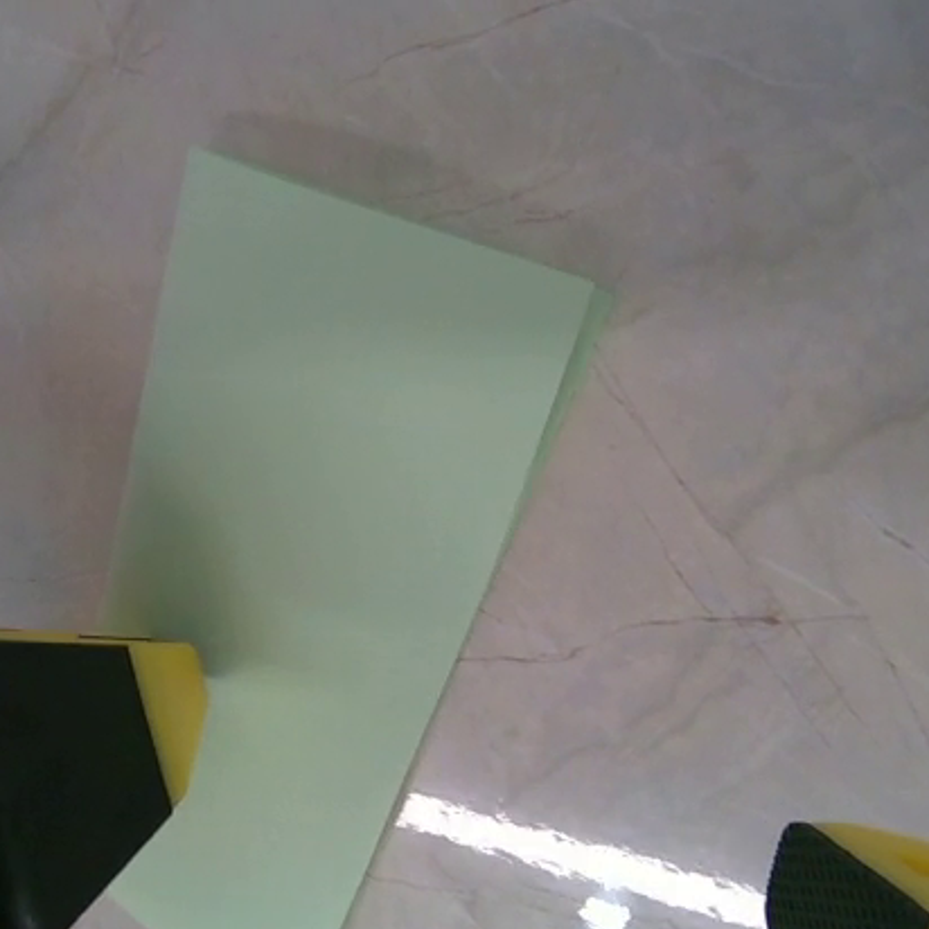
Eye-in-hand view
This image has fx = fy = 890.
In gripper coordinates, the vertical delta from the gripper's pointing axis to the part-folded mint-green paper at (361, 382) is 2 centimeters up.
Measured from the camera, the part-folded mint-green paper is 19 centimeters away.
